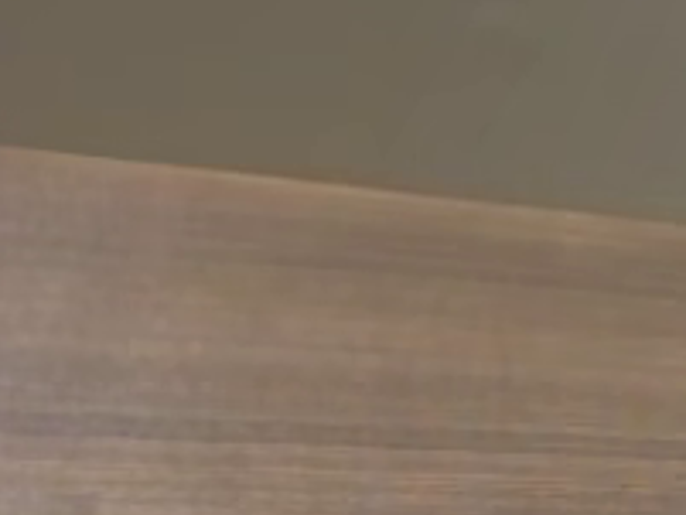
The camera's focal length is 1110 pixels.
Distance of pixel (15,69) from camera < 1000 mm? Yep
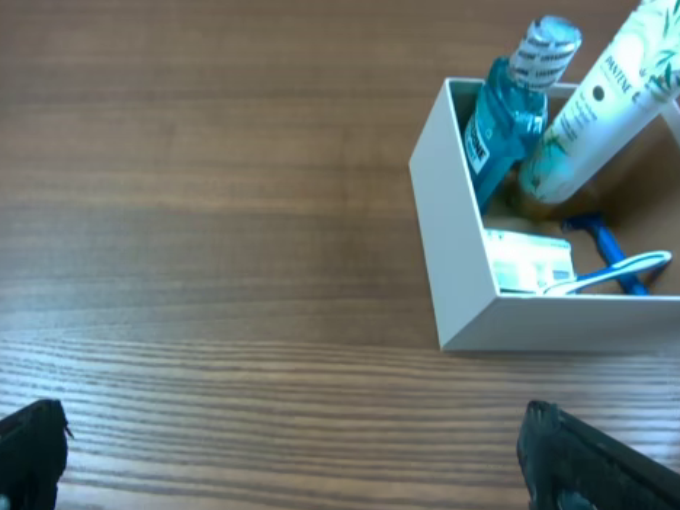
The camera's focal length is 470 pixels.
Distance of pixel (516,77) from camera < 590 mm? Yep
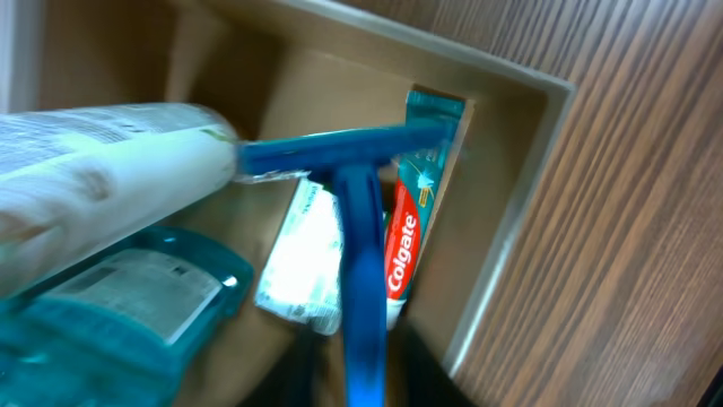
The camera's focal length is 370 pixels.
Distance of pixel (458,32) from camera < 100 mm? Nope
